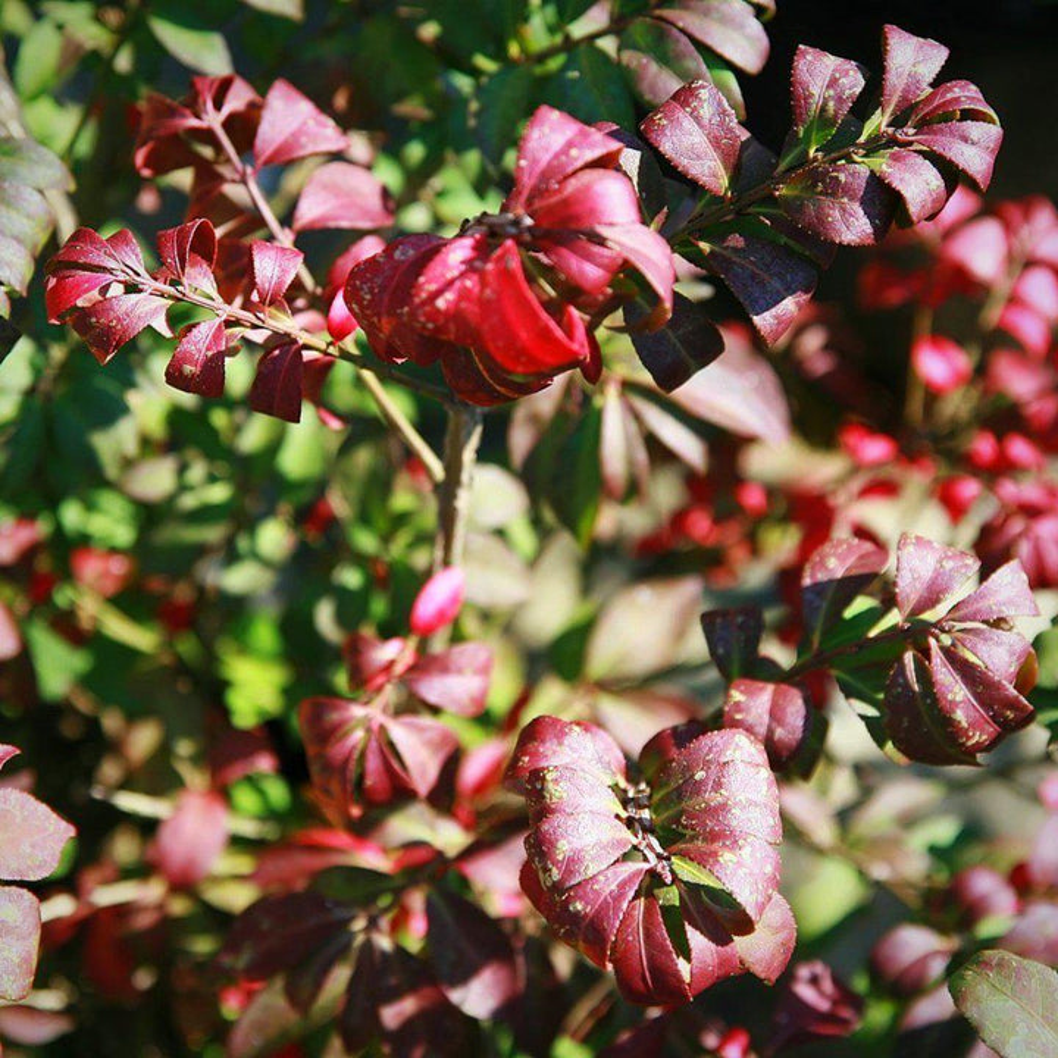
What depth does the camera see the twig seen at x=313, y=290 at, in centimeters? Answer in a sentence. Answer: The distance between the lens and the twig seen at x=313, y=290 is 36.5 centimeters.
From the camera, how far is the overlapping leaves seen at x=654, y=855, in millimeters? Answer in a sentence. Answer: Measured from the camera, the overlapping leaves seen at x=654, y=855 is 307 millimeters away.
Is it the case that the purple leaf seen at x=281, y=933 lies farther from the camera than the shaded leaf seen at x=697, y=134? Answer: yes
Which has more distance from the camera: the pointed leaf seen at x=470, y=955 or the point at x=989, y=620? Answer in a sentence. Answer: Comparing the point at x=989, y=620 with the pointed leaf seen at x=470, y=955, the object at greater depth is the pointed leaf seen at x=470, y=955.
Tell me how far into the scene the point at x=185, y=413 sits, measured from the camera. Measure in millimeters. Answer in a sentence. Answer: Relative to the camera, the point at x=185, y=413 sits at a depth of 469 millimeters.
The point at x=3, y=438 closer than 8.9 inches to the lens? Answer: no
